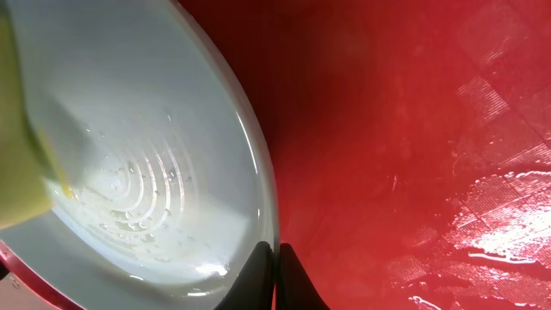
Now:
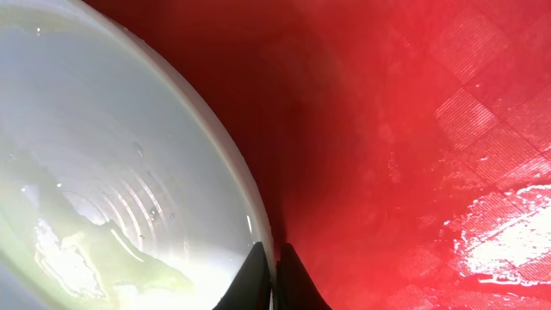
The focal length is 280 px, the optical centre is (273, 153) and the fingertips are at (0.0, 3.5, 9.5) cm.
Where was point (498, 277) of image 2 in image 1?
[489, 252]
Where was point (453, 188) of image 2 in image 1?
[458, 168]
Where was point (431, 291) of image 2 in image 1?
[426, 260]
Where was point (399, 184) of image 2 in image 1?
[408, 161]
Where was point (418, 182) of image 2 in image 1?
[426, 160]
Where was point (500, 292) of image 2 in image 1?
[488, 265]
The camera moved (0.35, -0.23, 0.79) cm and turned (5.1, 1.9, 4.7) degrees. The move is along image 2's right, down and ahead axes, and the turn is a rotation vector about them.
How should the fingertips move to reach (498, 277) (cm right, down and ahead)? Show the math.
Match in image 1: (489, 252)
Lens distortion: small
Without the rotation = (489, 252) rotated by (-5.1, -1.9, -4.7) degrees = (490, 260)
Parallax in y = 260 − 277 = -17 px
Pixels from centre = 260 − 153 = 107 px
Depth = (focal length × move down − pixels from centre × move ahead) / parallax = (280 × (-0.23) − 107 × 0.79) / (-17) = (-64.4 − 84.53) / (-17) = -148.93 / (-17) = 8.8 cm
Right of the camera ≈ 7.2 cm
Down from the camera ≈ 3.9 cm
Offset = (right, down, depth) − fingertips = (7.2, 3.9, 8.8) − (0.0, 3.5, 9.5) = (7.2, 0.4, -0.7) cm
Would the fingertips close on that exact spot? no
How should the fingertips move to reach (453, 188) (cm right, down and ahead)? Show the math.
Match in image 1: (458, 168)
Lens distortion: small
Without the rotation = (458, 168) rotated by (-5.1, -1.9, -4.7) degrees = (448, 178)
Parallax in y = 178 − 188 = -10 px
Pixels from centre = 178 − 153 = 25 px
Depth = (focal length × move down − pixels from centre × move ahead) / parallax = (280 × (-0.23) − 25 × 0.79) / (-10) = (-64.4 − 19.75) / (-10) = -84.15 / (-10) = 8.4 cm
Right of the camera = (x − centre x) × depth / focal length = (453 − 273) × 8.4 / 280 = 5.4 cm
Down from the camera = (y − centre y) × depth / focal length = (188 − 153) × 8.4 / 280 = 1.1 cm
Offset = (right, down, depth) − fingertips = (5.4, 1.1, 8.4) − (0.0, 3.5, 9.5) = (5.4, -2.4, -1.1) cm
Would the fingertips close on that exact spot? no
